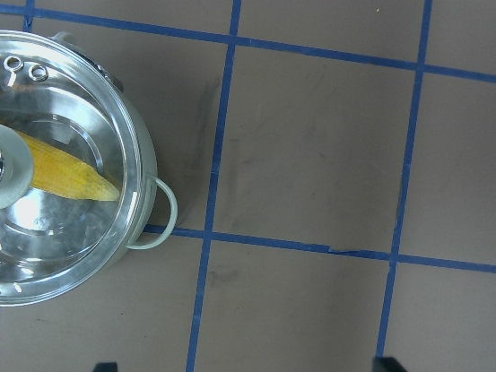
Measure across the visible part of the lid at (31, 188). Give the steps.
Actual size ≈ 23.6 cm
Opposite edges: (31, 34), (31, 302)
Apparent size = 302 - 34 = 268 px
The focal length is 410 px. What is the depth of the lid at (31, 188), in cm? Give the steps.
Depth = focal length × actual size / apparent size = 410 × 23.6 / 268 = 36.1 cm
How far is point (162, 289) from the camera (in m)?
0.514
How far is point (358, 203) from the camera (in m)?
0.520
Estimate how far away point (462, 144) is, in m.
0.522
